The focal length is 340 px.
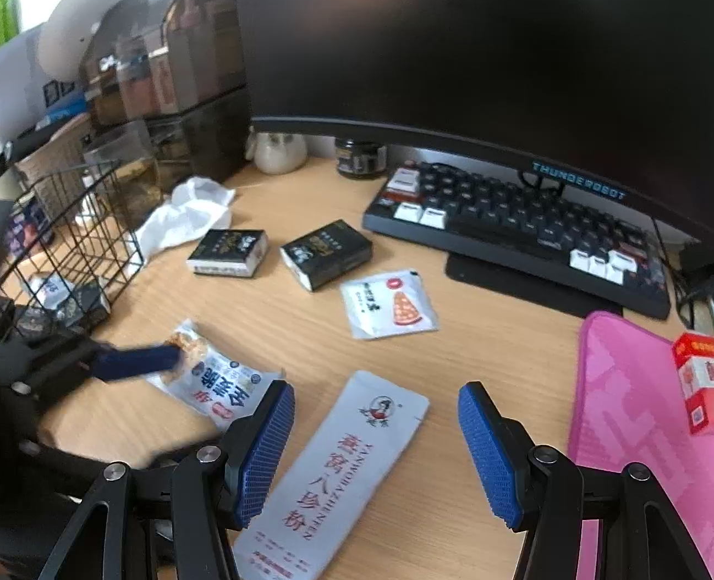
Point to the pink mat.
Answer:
(666, 425)

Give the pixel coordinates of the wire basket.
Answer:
(83,238)

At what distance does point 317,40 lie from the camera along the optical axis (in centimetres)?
19.8

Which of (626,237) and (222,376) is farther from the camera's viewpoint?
(626,237)

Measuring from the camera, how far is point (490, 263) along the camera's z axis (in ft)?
0.916

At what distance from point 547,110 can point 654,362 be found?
8.44 inches

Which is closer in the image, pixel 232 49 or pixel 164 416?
pixel 164 416

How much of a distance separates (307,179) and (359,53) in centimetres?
22.0

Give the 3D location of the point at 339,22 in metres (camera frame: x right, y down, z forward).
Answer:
(-0.015, -0.186, 0.182)

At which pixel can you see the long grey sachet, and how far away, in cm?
[328, 486], 15.8 cm

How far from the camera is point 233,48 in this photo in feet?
1.082

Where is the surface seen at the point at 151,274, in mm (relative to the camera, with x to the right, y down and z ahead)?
(-208, -17, 299)

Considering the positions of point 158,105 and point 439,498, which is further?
point 158,105

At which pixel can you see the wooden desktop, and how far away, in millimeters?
(331, 348), 231 millimeters

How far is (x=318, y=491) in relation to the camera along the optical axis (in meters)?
0.156

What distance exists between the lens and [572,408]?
18.5cm

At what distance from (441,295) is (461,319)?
1.06 inches

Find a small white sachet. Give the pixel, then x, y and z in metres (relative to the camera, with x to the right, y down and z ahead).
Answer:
[389, 304], at (0.024, 0.011, 0.252)

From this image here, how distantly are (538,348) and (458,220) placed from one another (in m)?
0.132

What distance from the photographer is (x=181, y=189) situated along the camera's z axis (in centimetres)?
35.3

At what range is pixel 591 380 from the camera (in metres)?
0.193

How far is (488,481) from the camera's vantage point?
0.263 ft

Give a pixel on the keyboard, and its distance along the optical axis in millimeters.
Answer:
(518,227), 279 millimeters
